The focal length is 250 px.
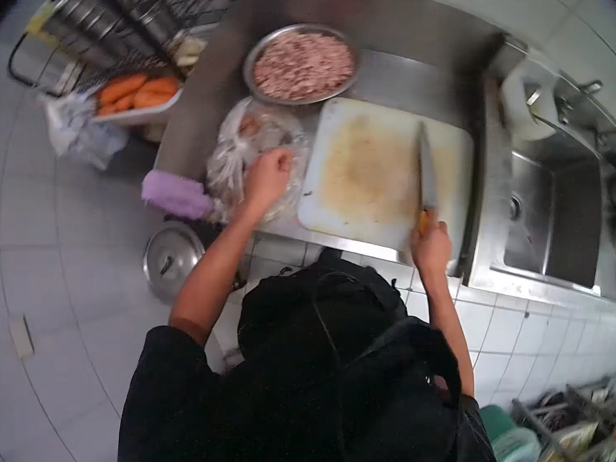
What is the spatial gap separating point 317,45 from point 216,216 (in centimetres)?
50.7

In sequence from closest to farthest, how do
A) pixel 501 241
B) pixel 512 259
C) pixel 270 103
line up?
pixel 501 241 < pixel 270 103 < pixel 512 259

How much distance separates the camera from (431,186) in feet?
1.72

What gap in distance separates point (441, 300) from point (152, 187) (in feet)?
1.83

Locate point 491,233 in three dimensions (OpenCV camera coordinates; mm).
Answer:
(412, -1, 461)

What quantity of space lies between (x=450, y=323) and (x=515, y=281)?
276 millimetres

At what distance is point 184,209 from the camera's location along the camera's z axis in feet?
1.65

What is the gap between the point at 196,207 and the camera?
53.8cm

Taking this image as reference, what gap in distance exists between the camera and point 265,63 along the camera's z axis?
1.831 feet

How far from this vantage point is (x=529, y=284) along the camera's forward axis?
0.45 metres

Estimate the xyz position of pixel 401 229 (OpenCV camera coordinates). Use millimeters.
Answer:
(211, -5, 548)

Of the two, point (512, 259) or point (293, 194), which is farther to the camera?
point (512, 259)

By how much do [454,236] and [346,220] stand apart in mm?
262

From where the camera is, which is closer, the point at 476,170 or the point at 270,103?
the point at 476,170

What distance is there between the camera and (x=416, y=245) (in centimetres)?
45.6

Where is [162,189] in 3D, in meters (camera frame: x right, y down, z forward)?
(-0.279, -0.083, 0.425)

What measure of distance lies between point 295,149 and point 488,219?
1.579 feet

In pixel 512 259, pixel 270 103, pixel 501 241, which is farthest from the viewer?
pixel 512 259

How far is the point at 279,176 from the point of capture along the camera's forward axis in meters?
0.44

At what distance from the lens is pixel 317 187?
579mm

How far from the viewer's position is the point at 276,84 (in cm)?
54.9

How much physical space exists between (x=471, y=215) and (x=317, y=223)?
37.1 cm
